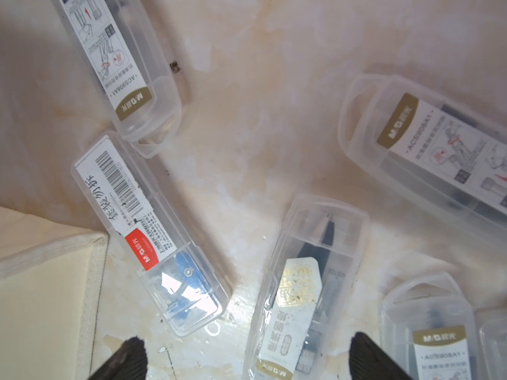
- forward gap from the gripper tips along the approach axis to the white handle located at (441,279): 5cm
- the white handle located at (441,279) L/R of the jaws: right
